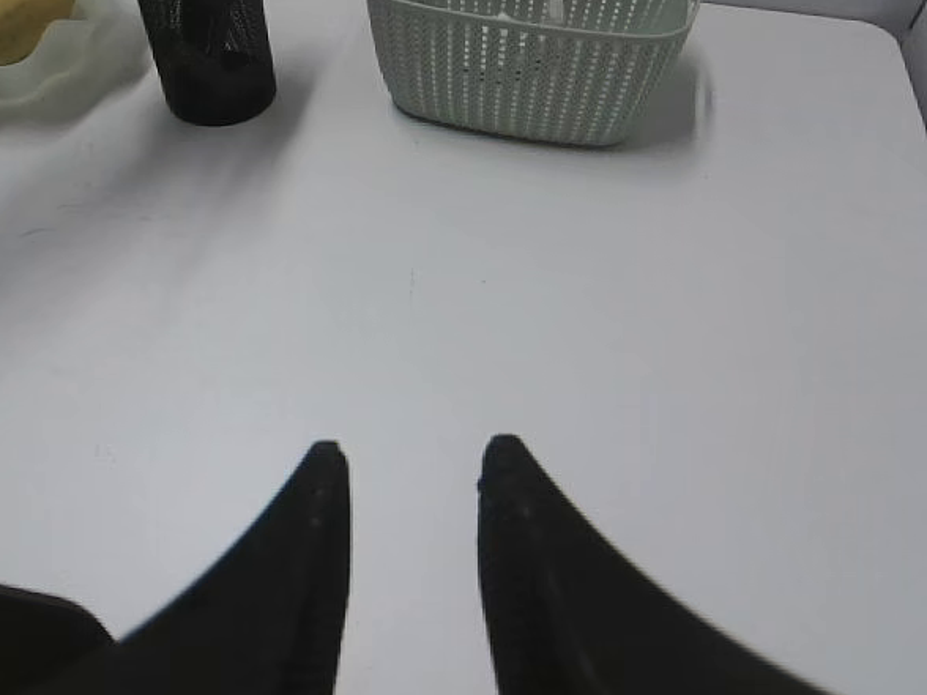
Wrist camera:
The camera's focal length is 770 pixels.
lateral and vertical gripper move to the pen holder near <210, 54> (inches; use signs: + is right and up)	-4.7, +1.4
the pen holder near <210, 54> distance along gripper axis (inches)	16.2
